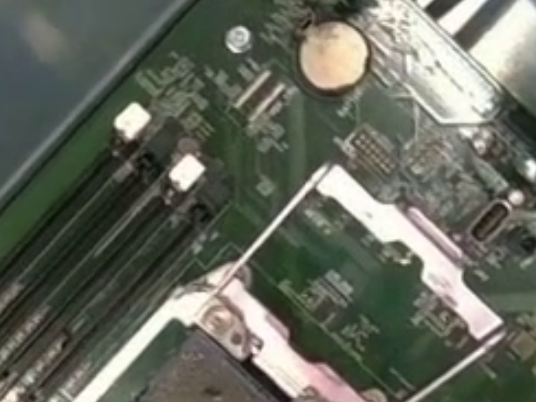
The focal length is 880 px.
In the wrist camera's frame, what's the left/right, up/down and forward/back translation from the coin battery at x=337, y=53 to the cpu cover at x=363, y=211? (Unit: m) Use signs: + is right and up and forward. Answer: (+0.008, -0.045, +0.007)
Is the coin battery wider than 0.048 m across? Answer yes or no. Answer: No.
